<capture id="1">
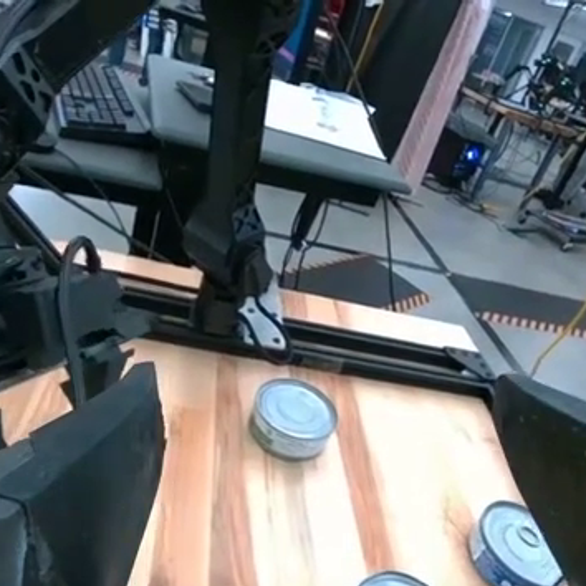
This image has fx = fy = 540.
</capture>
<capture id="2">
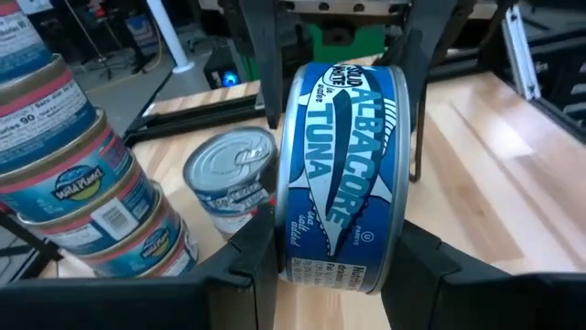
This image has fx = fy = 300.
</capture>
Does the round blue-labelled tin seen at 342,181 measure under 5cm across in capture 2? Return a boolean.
true
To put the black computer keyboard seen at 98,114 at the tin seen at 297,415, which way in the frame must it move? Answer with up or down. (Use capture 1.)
down
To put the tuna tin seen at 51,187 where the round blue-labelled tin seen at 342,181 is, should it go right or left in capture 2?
right
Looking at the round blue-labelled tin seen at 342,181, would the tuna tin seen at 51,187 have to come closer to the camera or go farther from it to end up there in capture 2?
closer
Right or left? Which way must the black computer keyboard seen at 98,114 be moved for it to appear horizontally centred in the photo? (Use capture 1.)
right
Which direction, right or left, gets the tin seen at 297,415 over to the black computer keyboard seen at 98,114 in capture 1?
left
